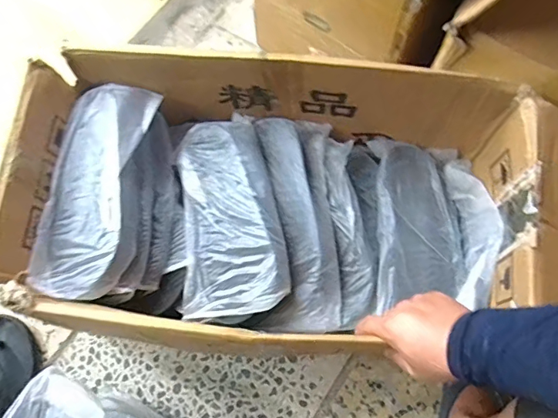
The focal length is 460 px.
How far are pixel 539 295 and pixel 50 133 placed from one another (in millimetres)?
626

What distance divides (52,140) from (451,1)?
0.554 meters

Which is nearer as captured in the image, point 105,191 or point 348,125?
point 105,191

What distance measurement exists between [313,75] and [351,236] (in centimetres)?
23.3

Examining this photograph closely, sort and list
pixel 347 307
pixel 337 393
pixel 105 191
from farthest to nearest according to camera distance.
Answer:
1. pixel 337 393
2. pixel 347 307
3. pixel 105 191

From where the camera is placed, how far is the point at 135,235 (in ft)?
1.968

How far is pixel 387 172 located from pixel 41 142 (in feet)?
1.592

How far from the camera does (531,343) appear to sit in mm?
339

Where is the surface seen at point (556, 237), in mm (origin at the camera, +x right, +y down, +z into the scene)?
(309, 32, 510)

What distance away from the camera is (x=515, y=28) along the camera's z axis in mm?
706

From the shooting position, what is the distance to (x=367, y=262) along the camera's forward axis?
2.182ft

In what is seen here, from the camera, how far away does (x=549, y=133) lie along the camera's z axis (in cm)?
52.5

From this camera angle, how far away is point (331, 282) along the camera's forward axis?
2.134 ft

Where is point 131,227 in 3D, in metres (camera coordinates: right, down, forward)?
(-0.191, 0.024, 0.595)

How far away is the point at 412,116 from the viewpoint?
2.122 feet

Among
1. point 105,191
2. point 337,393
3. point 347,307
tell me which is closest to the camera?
point 105,191

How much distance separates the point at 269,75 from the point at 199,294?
12.09 inches

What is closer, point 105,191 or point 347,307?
point 105,191

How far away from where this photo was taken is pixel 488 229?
0.616 meters

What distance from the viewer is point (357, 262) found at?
667 millimetres

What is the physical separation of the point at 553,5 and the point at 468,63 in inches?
5.86

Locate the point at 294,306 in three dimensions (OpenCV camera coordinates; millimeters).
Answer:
(22, 137, 639)
